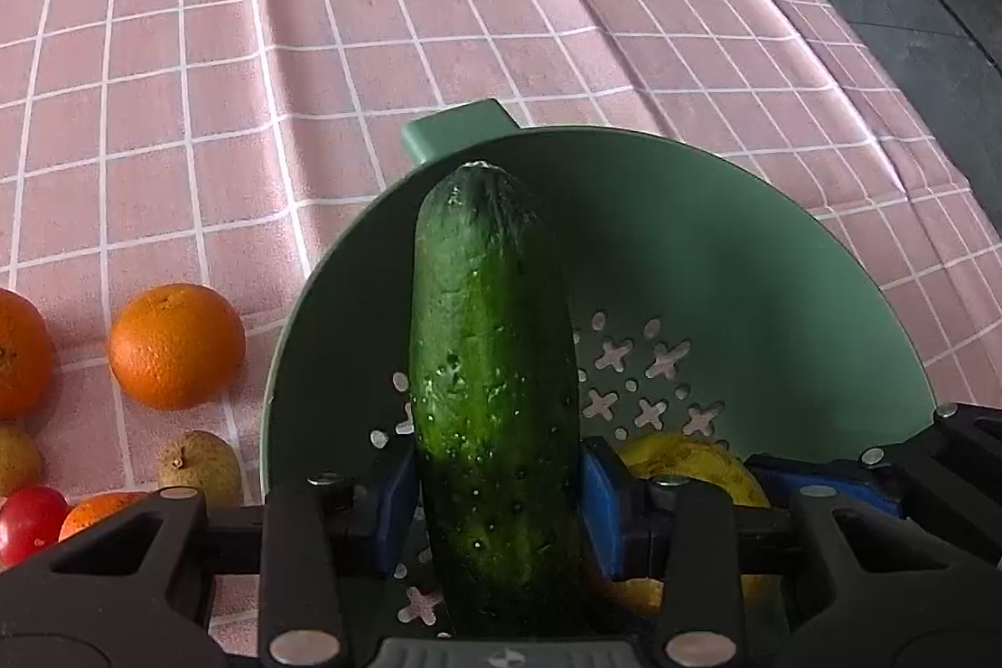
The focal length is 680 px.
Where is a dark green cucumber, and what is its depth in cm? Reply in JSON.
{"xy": [491, 374], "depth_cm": 13.3}
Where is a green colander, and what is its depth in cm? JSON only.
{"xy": [800, 267], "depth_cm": 21.0}
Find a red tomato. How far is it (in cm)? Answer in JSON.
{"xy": [29, 522], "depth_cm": 15.1}
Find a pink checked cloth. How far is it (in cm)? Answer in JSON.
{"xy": [229, 49], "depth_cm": 28.2}
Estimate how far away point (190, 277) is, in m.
0.23
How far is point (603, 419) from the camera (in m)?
0.24
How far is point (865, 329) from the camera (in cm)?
20.1
